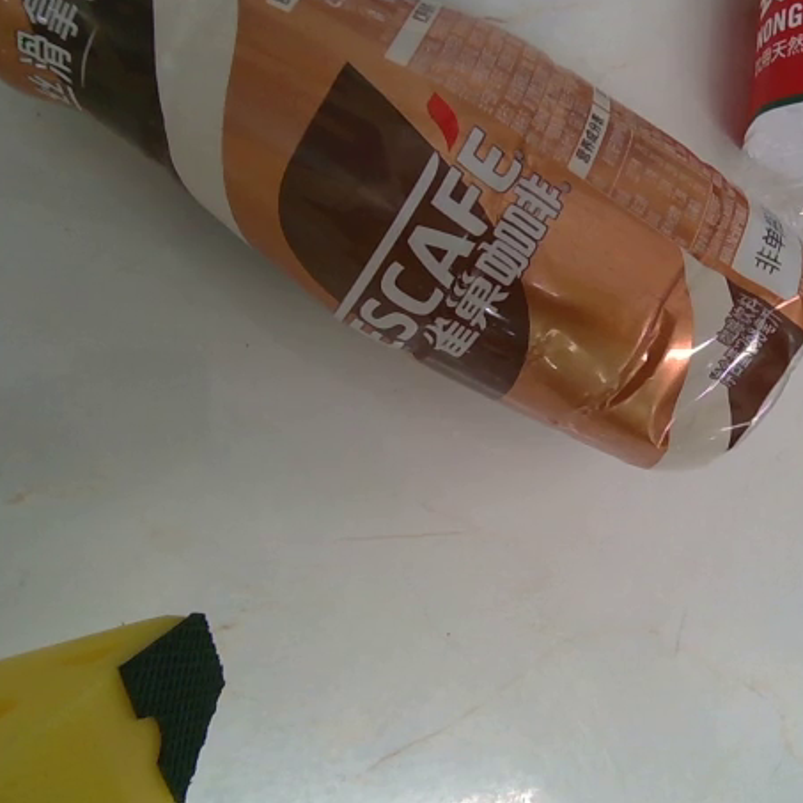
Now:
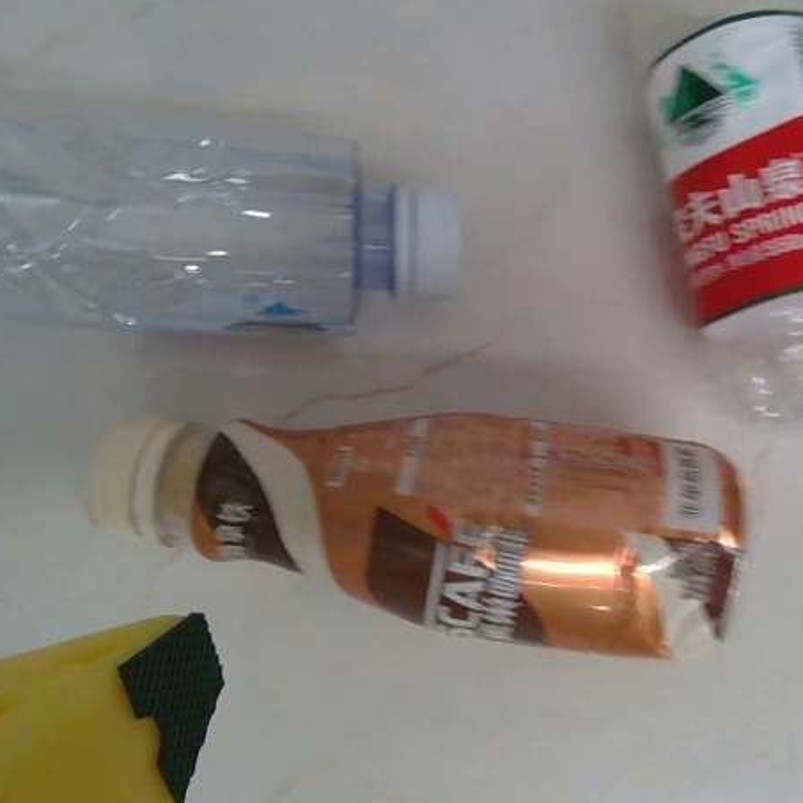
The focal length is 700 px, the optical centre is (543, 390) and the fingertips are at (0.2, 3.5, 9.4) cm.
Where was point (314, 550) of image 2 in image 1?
[205, 117]
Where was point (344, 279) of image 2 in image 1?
out of view
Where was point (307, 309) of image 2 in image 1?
out of view
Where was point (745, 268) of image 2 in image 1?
out of view
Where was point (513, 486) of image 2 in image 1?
[562, 124]
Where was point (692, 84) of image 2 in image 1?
out of view
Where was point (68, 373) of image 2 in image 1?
out of view
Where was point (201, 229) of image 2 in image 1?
out of view
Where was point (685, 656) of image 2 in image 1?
[668, 468]
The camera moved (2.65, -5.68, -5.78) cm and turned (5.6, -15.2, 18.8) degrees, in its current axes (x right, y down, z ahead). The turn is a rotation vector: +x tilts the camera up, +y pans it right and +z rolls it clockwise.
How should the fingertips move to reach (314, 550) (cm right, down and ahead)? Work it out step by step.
Match in image 1: (205, 117)
Lens distortion: small
Without the rotation = (205, 117) rotated by (-5.6, 15.2, -18.8) degrees = (366, 293)
Disparity in y = 293 - 550 = -257 px
Pixels from centre = 293 - 390 = -97 px
Depth = (focal length · move down - pixels from centre · move ahead) / disparity = (700 · (-5.68) - (-97) · (-5.78)) / (-257) = (-3976 - 560.66) / (-257) = -4536.66 / (-257) = 17.7 cm
Right of the camera = (x - centre x) · depth / focal length = (314 - 543) · 17.7 / 700 = -5.8 cm
Down from the camera = (y - centre y) · depth / focal length = (550 - 390) · 17.7 / 700 = 4.0 cm
Offset = (right, down, depth) - fingertips = (-5.8, 4.0, 17.7) - (0.2, 3.5, 9.4) = (-6.0, 0.5, 8.3) cm
Would closing now pinch that exact spot? no
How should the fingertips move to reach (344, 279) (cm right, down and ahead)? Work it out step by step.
Match in image 1: out of view, so can't triangulate
Depth by eye ≈ 18.8 cm
Right of the camera = (x - centre x) · depth / focal length = (344 - 543) · 18.8 / 700 = -5.3 cm
Down from the camera = (y - centre y) · depth / focal length = (279 - 390) · 18.8 / 700 = -3.0 cm
Offset = (right, down, depth) - fingertips = (-5.3, -3.0, 18.8) - (0.2, 3.5, 9.4) = (-5.5, -6.5, 9.4) cm
Would closing now pinch that exact spot? no
